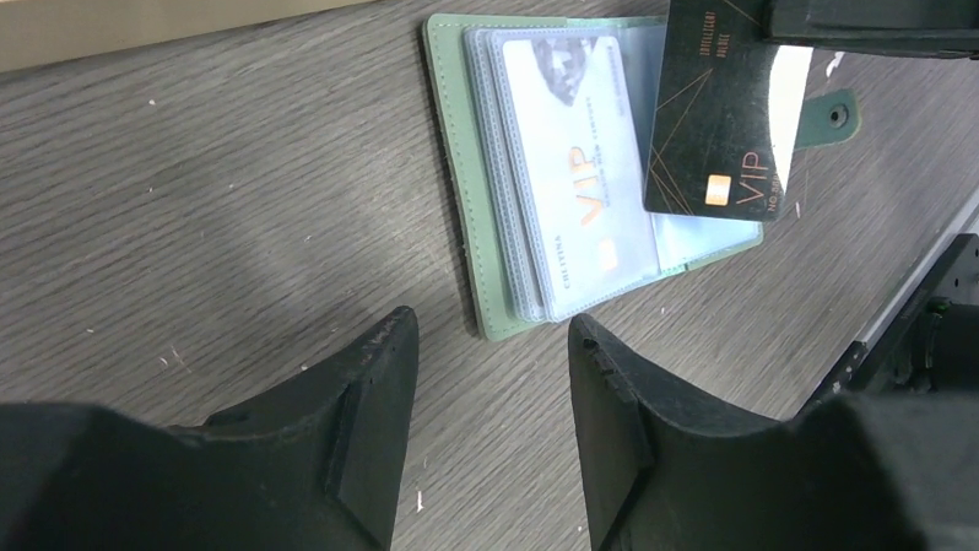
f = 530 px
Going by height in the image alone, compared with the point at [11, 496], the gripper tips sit higher.
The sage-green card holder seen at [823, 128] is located 0.168 m from the end effector's fingertips.
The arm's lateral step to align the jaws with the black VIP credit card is 0.086 m to the right.
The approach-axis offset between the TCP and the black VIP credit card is 0.089 m.
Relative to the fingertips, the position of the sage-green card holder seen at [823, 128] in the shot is higher.
